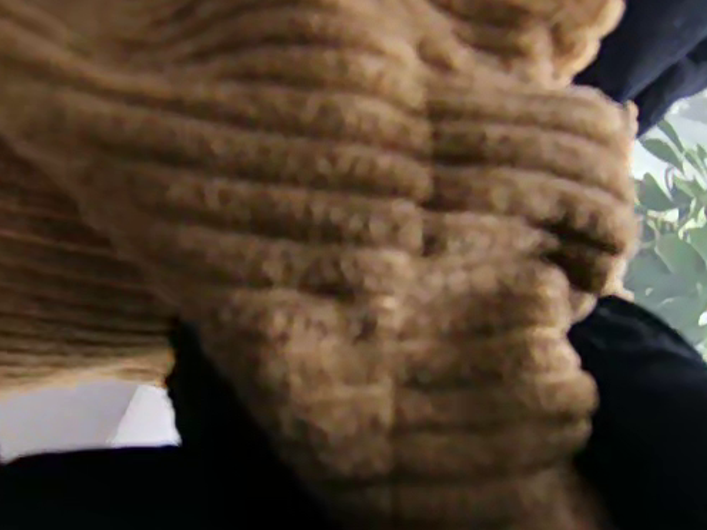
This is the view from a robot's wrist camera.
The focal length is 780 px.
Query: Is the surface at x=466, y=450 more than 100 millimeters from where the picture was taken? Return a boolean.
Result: False
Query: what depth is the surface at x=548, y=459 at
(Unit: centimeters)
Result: 7.7 centimeters.
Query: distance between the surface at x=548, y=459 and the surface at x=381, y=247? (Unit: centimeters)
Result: 2.6 centimeters.
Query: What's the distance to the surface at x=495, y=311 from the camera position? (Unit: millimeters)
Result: 80 millimeters.
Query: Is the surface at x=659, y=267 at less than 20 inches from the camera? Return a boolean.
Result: False
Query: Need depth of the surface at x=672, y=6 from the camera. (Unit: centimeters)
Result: 14.9 centimeters.
